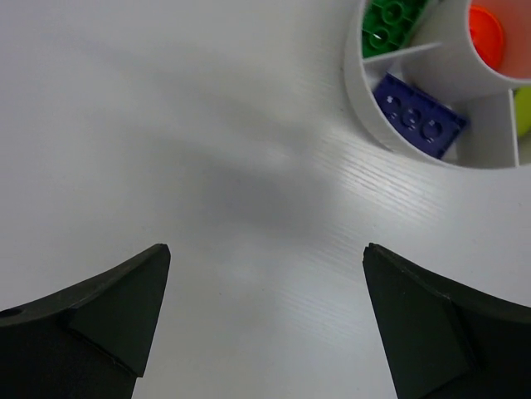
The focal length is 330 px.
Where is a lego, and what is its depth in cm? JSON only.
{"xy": [423, 120], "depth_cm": 21.9}
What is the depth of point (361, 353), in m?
0.30
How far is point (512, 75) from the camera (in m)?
0.19
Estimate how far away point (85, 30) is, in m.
0.27
